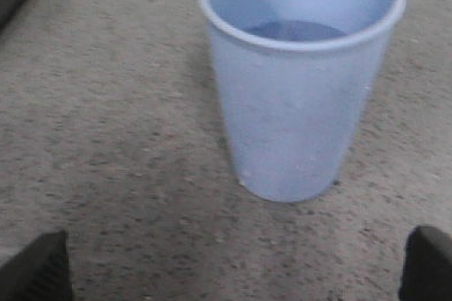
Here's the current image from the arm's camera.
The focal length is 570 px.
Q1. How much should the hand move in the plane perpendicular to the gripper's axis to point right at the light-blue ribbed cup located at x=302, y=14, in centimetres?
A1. Right 3.1 cm, up 2.0 cm

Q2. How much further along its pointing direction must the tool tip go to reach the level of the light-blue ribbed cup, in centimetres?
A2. 17.8 cm

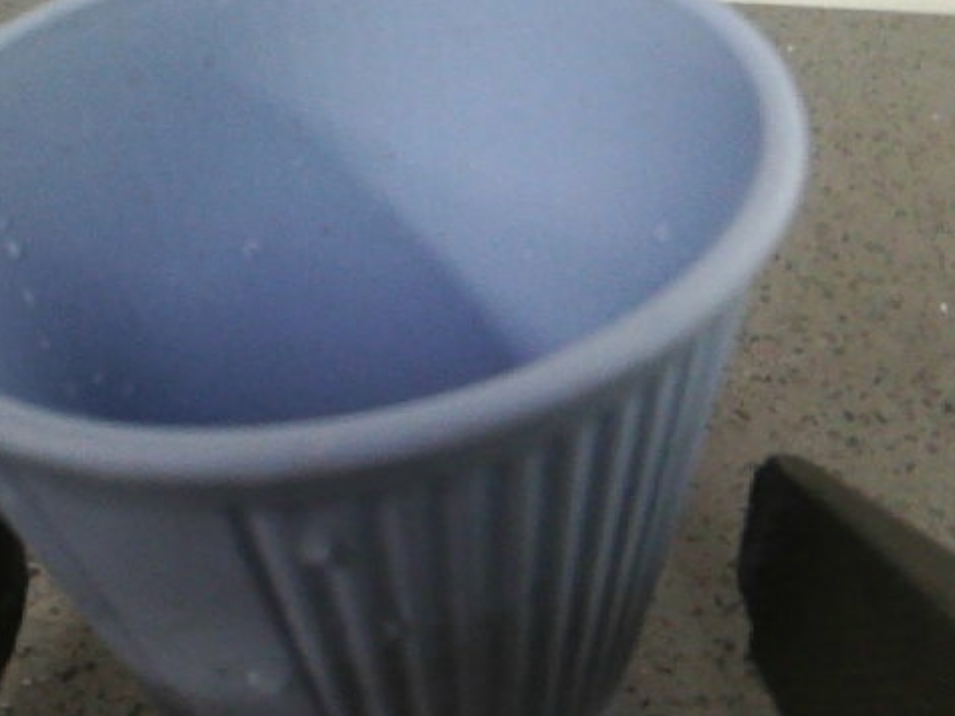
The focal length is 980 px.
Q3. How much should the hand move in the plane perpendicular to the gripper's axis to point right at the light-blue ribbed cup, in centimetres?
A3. Left 1.2 cm, up 2.4 cm

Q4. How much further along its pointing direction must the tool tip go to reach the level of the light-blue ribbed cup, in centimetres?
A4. 2.4 cm

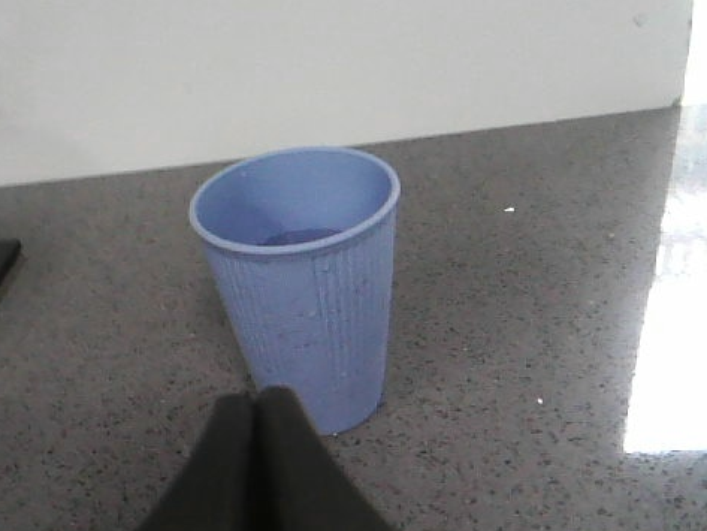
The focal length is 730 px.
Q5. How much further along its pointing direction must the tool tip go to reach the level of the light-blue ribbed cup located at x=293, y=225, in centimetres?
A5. 21.3 cm

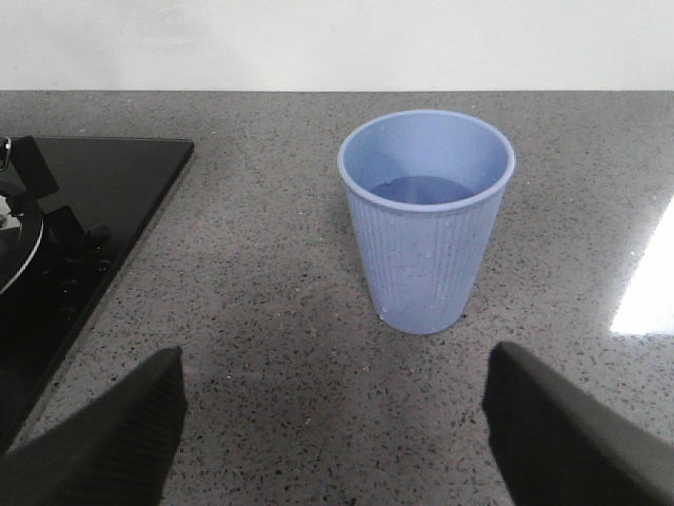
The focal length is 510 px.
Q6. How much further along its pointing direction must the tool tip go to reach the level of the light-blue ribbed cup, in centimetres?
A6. 11.4 cm

